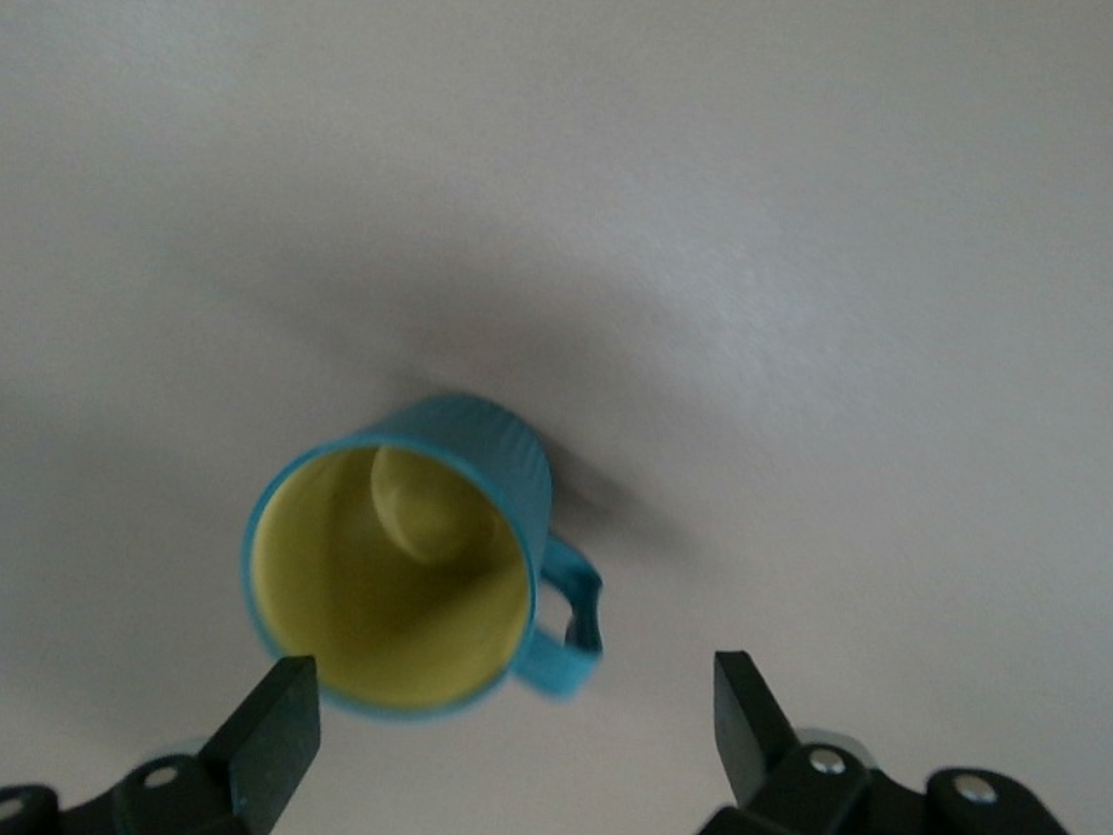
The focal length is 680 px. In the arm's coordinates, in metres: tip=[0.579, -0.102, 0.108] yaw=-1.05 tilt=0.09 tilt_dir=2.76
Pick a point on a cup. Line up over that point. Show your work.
Cup: pixel (400, 547)
Going straight down, the gripper lands at: (530, 606)
Gap right in the picture: about -0.062 m
Gap up in the picture: about -0.011 m (as if seen from straight overhead; perspective puts the point's pixel above the landing spot)
Picture right, in the arm's axes = (cos(yaw), sin(yaw)) = (cos(-1.05), sin(-1.05)) = (0.498, -0.867)
Picture up, in the arm's axes = (-sin(yaw), cos(yaw)) = (0.867, 0.498)
Move = gap right * picture right + gap up * picture up = -0.062 * (0.498, -0.867) + (-0.011) * (0.867, 0.498) = (-0.040, 0.048) m
Goal = tip + move = (0.579, -0.102) + (-0.040, 0.048) = (0.539, -0.054) m
Length of the move = sqrt((-0.040)^2 + 0.048^2) = 0.062 m
Already lined up (within 0.02 m)? 0.062 >= 0.02, so no
